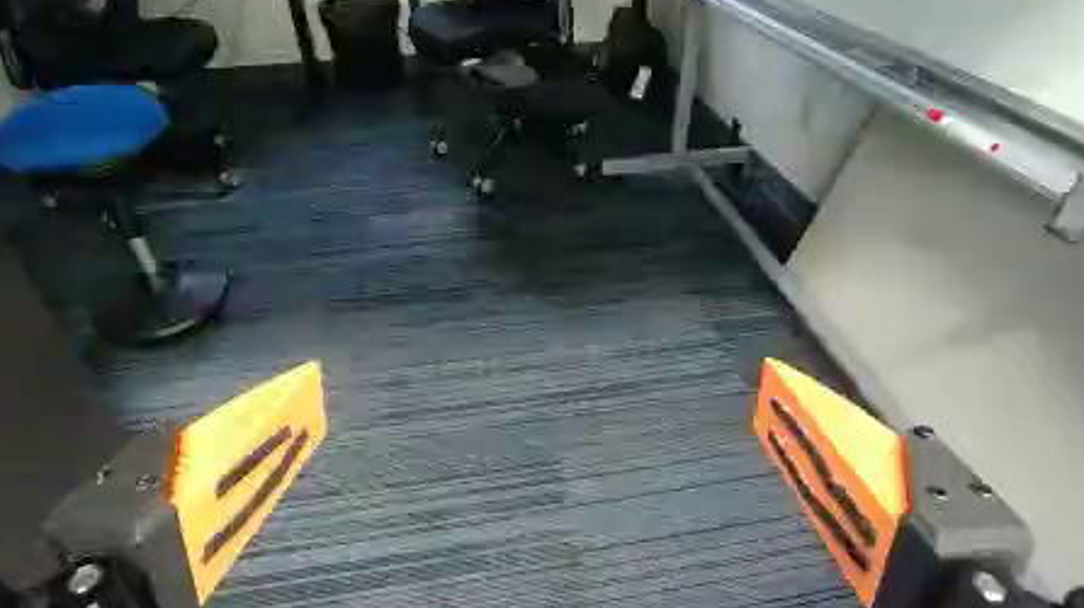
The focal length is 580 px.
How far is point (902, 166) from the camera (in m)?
1.15
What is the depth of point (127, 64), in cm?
170.2
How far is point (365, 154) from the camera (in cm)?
227.8
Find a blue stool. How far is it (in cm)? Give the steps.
Position in the image: (76, 142)
Opposite edges: (50, 92), (201, 325)
Apparent size = √((201 - 50)² + (325 - 92)²) = 278 px
Physical size ≈ 59.7 cm
Depth = focal length × physical size / apparent size = 580 × 59.7 / 278 = 124.6 cm
